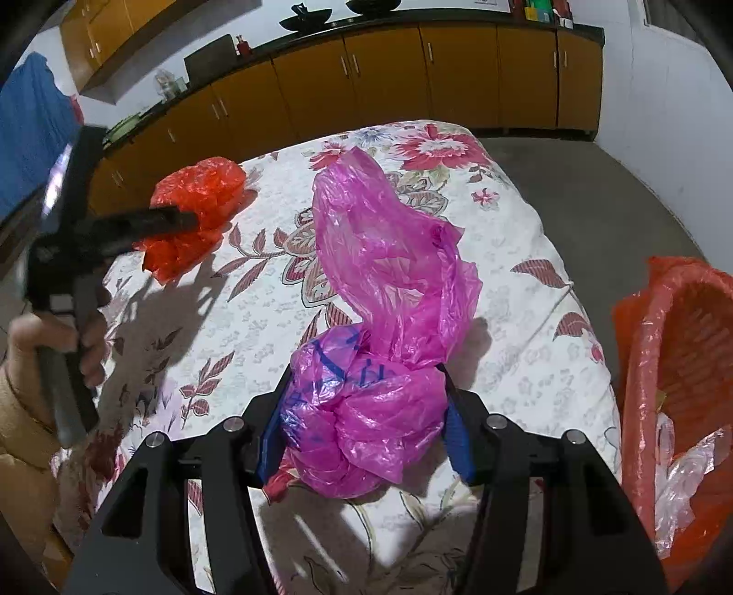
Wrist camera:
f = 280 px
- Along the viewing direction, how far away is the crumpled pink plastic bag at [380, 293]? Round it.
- About 10 cm.
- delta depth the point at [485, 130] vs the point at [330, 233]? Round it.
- About 124 cm.
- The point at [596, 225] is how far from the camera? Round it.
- About 81 cm.
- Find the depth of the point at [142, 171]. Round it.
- About 134 cm.
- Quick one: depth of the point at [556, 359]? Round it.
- About 11 cm.
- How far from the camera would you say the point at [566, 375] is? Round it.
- About 10 cm.
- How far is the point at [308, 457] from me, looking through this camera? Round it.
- About 8 cm.
